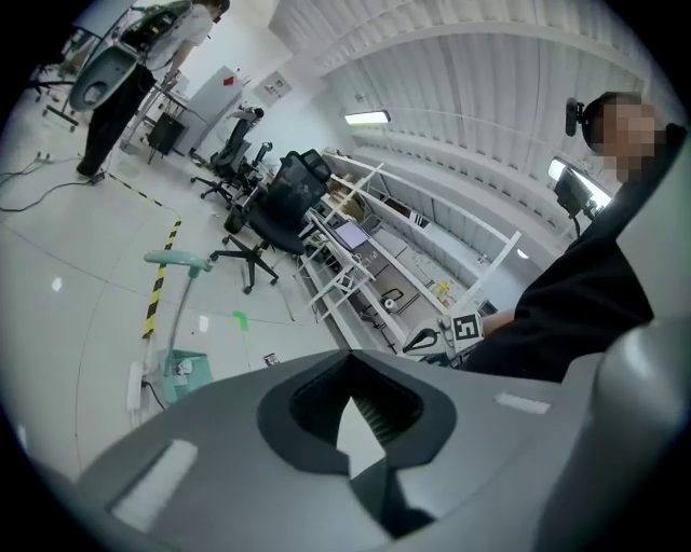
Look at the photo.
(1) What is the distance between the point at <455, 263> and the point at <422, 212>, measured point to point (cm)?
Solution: 106.3 cm
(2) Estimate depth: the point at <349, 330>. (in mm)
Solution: The depth is 1649 mm.
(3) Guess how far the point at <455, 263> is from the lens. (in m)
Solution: Maybe 1.488 m.
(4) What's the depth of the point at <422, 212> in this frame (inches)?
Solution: That's 86.5 in.
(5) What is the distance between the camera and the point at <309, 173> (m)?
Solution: It's about 1.392 m away.
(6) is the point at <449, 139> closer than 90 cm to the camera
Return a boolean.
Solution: false
